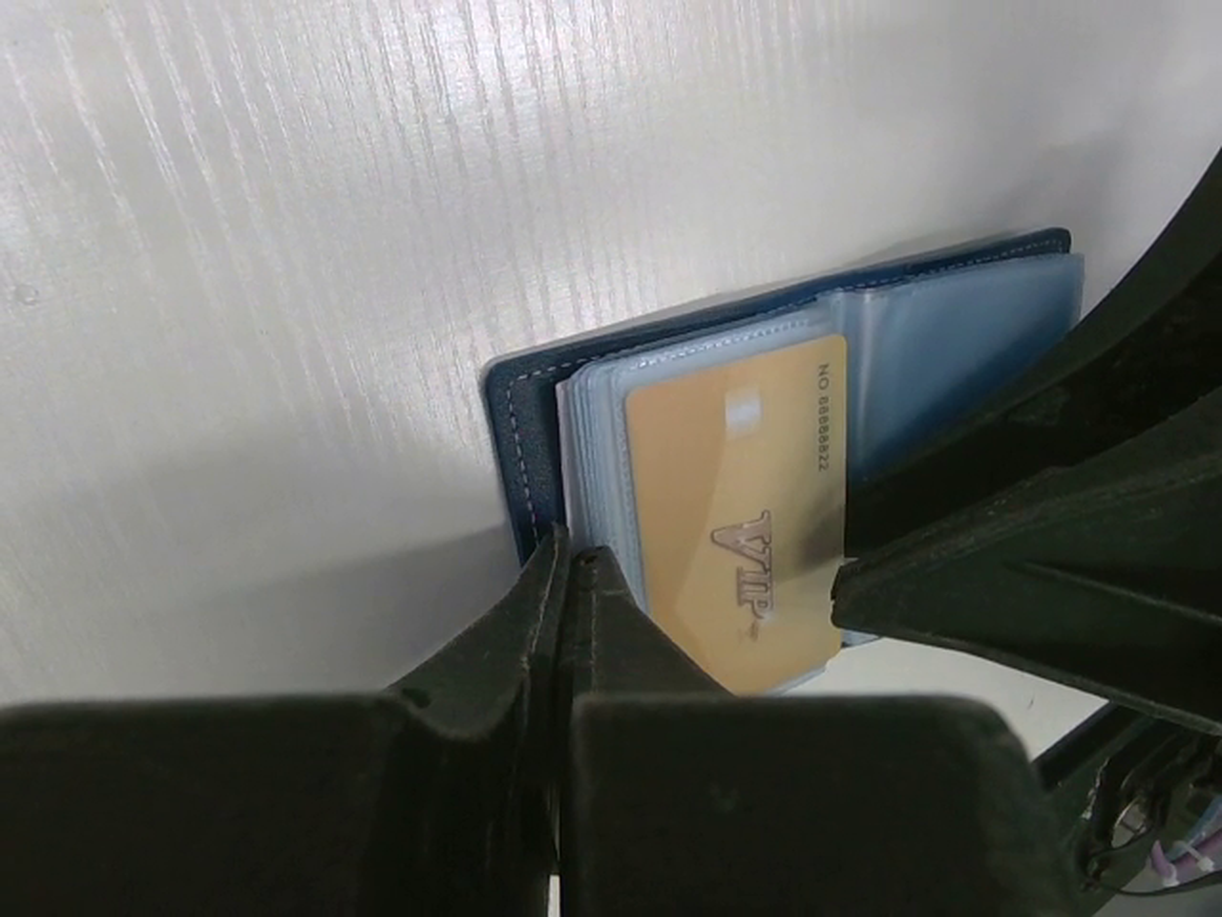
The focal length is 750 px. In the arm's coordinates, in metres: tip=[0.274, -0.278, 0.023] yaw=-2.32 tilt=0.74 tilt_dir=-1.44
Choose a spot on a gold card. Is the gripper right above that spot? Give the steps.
Gold card: at (736, 444)
Going straight down, the gripper lands at: (566, 548)
Gap right in the picture ≈ 0.031 m
Gap up in the picture ≈ 0.021 m
Picture right, in the arm's axes = (cos(yaw), sin(yaw)) = (cos(-2.32), sin(-2.32)) = (-0.681, -0.732)
Picture up, in the arm's axes = (-sin(yaw), cos(yaw)) = (0.732, -0.681)
Move = gap right × picture right + gap up × picture up = 0.031 × (-0.681, -0.732) + 0.021 × (0.732, -0.681) = (-0.006, -0.037) m
New position = tip + move = (0.274, -0.278) + (-0.006, -0.037) = (0.268, -0.315) m
Length of the move = √((-0.006)² + (-0.037)²) = 0.037 m
Lined up (within 0.02 m)? 0.037 ≥ 0.02, so no
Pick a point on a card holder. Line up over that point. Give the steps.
Card holder: at (520, 383)
Going straight down, the gripper lands at: (566, 548)
Gap right in the picture ≈ -0.011 m
Gap up in the picture ≈ 0.036 m
Picture right, in the arm's axes = (cos(yaw), sin(yaw)) = (cos(-2.32), sin(-2.32)) = (-0.681, -0.732)
Picture up, in the arm's axes = (-sin(yaw), cos(yaw)) = (0.732, -0.681)
Move = gap right × picture right + gap up × picture up = -0.011 × (-0.681, -0.732) + 0.036 × (0.732, -0.681) = (0.034, -0.016) m
New position = tip + move = (0.274, -0.278) + (0.034, -0.016) = (0.308, -0.294) m
Length of the move = √(0.034² + (-0.016)²) = 0.038 m
Lined up already (within 0.02 m)? 0.038 ≥ 0.02, so no
